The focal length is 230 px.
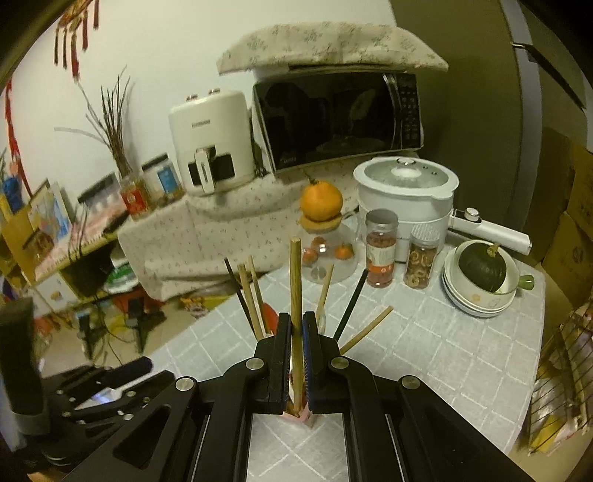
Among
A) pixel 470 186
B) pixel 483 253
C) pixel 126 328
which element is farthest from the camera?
pixel 126 328

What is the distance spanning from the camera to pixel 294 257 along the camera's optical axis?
132 mm

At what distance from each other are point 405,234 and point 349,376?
1.307 feet

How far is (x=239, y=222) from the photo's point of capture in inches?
26.26

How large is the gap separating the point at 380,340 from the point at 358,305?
86 mm

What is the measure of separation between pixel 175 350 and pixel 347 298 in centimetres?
37.3

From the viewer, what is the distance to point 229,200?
618mm

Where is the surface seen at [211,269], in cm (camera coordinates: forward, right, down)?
(69.3, -27.5, 2.9)

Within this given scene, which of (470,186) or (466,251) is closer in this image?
(466,251)

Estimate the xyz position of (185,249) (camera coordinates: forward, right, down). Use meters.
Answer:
(0.668, -0.357, -0.035)

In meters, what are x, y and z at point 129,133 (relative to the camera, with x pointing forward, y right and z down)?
(0.626, -0.679, -0.513)

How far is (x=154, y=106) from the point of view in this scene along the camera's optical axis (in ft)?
1.951

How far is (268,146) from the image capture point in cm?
50.9

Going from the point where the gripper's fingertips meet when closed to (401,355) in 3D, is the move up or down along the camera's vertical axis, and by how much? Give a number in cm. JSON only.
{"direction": "down", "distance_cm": 11.7}

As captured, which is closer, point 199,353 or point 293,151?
point 199,353

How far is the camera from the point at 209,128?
495mm

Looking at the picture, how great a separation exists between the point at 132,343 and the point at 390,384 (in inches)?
40.56

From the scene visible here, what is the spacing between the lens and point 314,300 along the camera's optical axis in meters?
0.448

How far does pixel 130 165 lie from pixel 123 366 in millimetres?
859

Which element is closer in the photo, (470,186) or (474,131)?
(474,131)

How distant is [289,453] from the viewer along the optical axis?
0.234 metres

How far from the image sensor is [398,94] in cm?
44.7

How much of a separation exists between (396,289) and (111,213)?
3.266 feet

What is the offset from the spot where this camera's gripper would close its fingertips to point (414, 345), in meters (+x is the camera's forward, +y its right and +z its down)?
(0.196, 0.194, 0.105)

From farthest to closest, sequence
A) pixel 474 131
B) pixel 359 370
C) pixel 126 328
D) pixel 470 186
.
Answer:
pixel 126 328 > pixel 470 186 > pixel 474 131 > pixel 359 370

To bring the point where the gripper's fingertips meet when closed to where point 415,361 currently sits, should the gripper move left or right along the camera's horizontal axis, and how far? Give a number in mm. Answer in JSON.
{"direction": "right", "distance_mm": 187}

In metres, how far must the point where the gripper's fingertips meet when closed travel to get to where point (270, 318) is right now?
0.127
